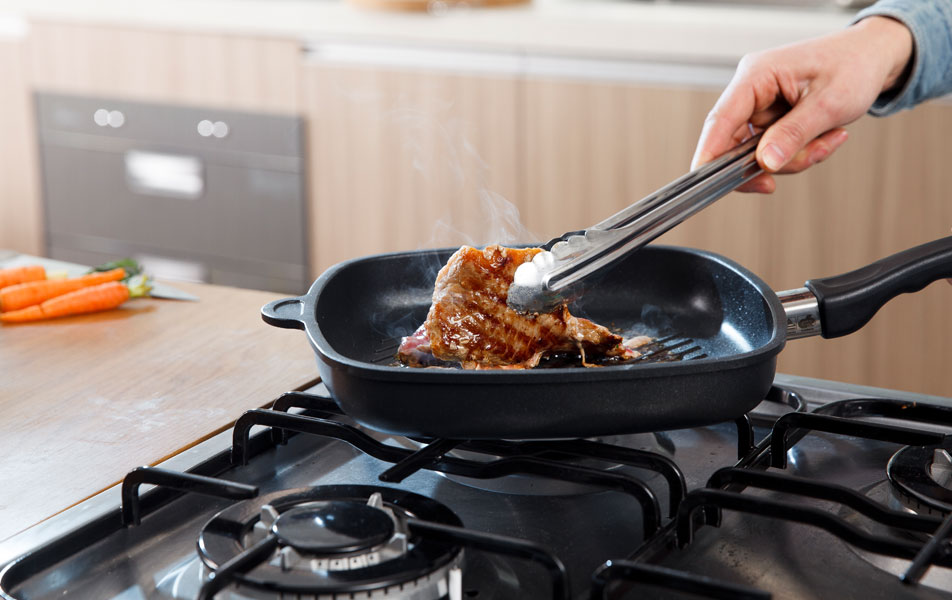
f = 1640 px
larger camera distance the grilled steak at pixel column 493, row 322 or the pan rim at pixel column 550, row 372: grilled steak
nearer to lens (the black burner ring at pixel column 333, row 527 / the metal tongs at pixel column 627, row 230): black burner ring
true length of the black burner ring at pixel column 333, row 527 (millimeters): 63
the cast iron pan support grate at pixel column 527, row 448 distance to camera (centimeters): 94.5
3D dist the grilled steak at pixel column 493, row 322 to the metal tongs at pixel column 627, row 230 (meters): 0.118
